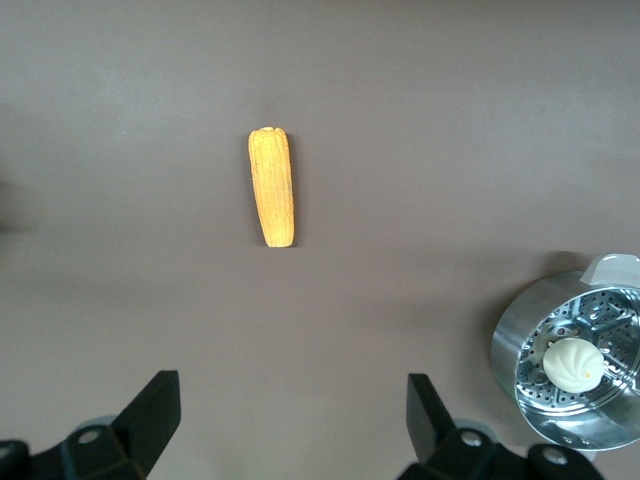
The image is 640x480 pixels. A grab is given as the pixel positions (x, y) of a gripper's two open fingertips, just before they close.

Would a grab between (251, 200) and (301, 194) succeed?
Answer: Yes

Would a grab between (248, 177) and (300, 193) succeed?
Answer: Yes

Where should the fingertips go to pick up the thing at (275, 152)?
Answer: [[249, 191], [300, 187]]

